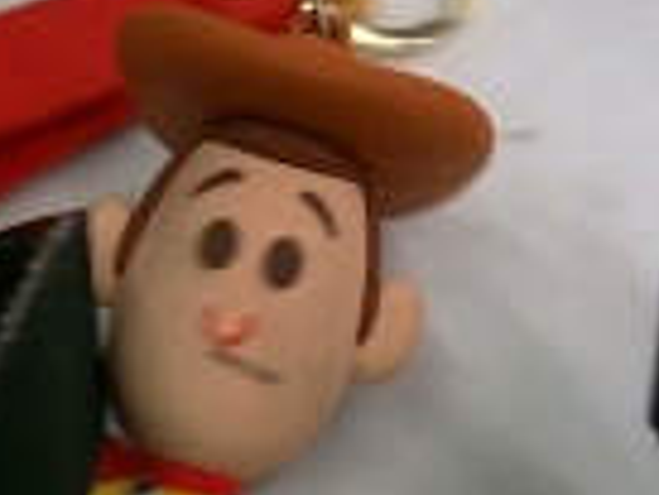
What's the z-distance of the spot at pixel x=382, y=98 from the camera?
97 millimeters

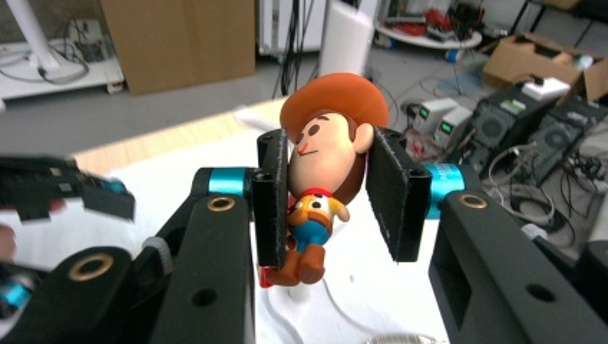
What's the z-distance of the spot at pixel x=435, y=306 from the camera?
298 millimeters

